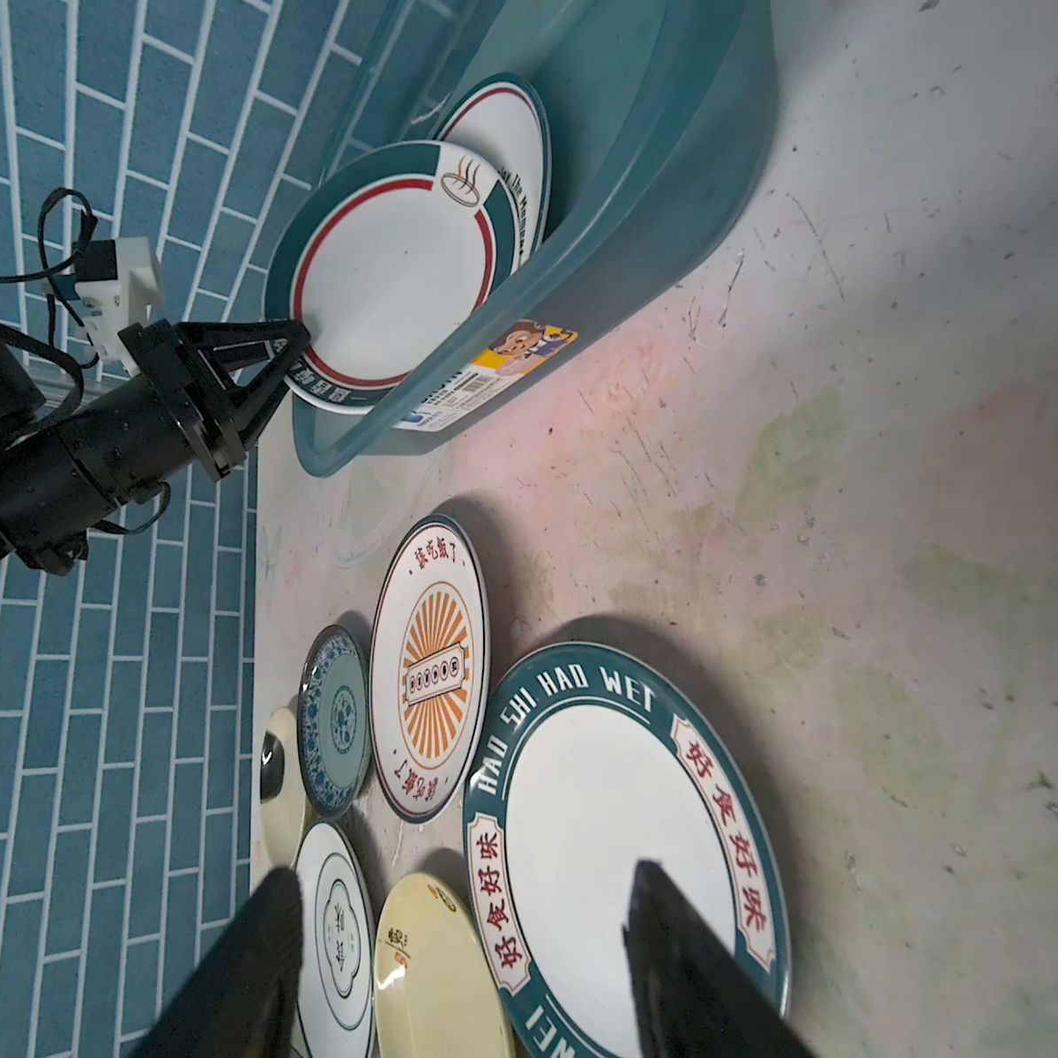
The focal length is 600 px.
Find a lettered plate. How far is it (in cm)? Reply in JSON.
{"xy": [395, 251], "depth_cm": 37.8}
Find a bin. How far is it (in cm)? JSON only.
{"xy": [653, 75], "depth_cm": 17.4}
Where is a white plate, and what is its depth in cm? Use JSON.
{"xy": [430, 666], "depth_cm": 40.2}
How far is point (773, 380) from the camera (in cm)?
22.6
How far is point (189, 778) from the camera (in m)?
0.781
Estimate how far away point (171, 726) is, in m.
0.786
